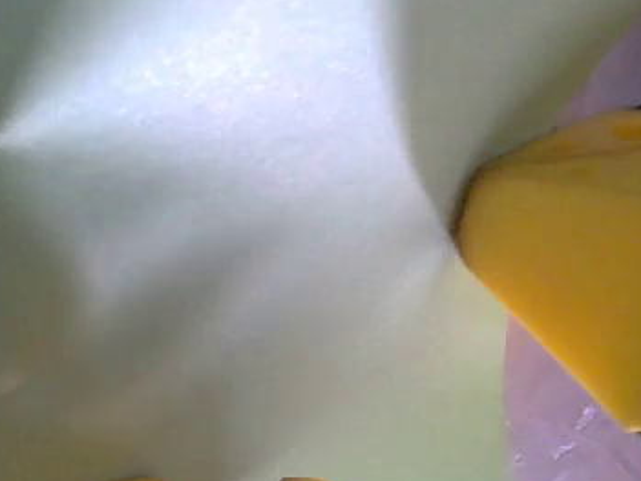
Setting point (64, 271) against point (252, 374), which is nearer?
point (64, 271)

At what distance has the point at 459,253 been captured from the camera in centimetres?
12.0

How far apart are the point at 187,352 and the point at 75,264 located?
0.02 meters

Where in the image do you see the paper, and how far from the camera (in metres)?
(221, 171), 0.080 metres

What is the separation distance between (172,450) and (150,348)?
0.67 inches

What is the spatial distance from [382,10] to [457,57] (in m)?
0.02

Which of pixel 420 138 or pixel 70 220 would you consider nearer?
pixel 70 220

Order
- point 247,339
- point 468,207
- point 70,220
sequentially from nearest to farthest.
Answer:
point 70,220 → point 247,339 → point 468,207

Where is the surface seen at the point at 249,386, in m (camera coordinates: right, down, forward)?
(-0.010, 0.019, 0.095)

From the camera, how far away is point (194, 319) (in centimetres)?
8.4

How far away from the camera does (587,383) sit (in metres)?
0.10

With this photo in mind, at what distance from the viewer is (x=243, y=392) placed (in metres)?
0.10

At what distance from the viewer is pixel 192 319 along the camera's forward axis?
0.08 metres

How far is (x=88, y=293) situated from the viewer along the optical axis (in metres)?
0.07

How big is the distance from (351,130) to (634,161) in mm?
41

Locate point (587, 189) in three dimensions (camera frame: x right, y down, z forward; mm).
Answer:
(34, -7, 100)

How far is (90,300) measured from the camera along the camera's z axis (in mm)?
72

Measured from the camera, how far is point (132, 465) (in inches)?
3.35
